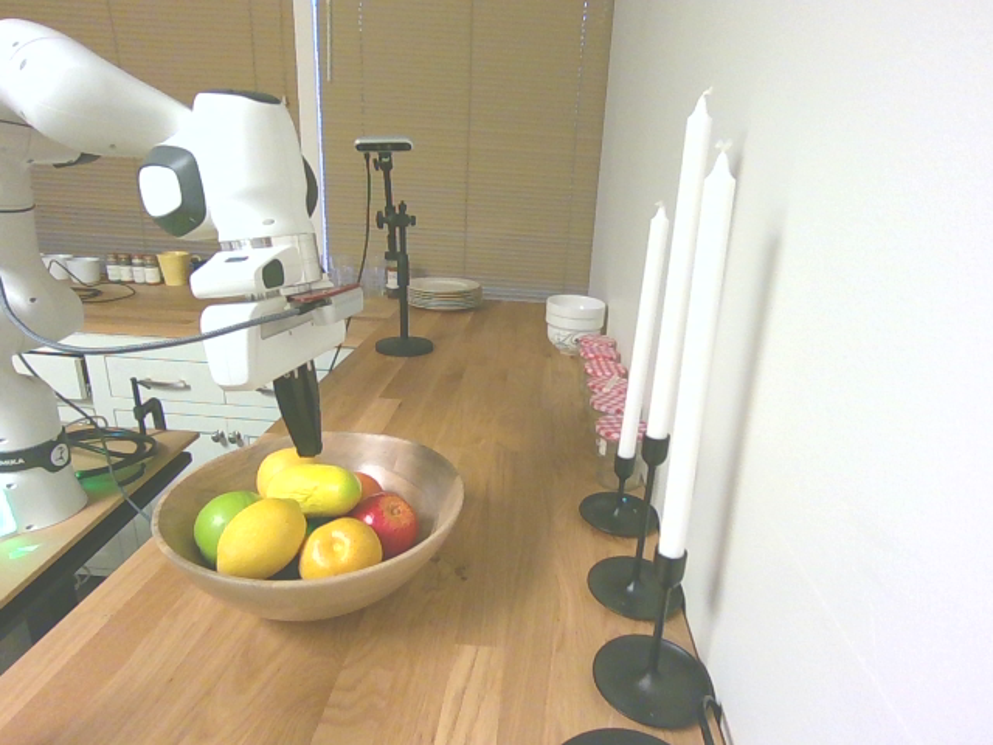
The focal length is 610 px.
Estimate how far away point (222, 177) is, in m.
0.527
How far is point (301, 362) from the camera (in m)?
0.605
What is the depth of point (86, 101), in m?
0.649
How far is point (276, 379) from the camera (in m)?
0.589
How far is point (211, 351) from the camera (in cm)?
50.9
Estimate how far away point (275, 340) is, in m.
0.553
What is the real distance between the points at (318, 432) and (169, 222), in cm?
24.4
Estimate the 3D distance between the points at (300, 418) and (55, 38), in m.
0.501
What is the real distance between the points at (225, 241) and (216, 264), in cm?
3.4
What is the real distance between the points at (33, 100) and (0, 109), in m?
0.124
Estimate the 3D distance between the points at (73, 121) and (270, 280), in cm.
34.6
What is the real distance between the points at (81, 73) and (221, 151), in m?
0.267
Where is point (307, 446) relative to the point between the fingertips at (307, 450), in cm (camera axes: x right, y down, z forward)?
0.4, -0.6, -1.2
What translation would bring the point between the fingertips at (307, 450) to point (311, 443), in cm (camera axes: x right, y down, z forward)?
0.8, -1.0, -1.5
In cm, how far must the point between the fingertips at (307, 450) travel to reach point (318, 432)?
2.2
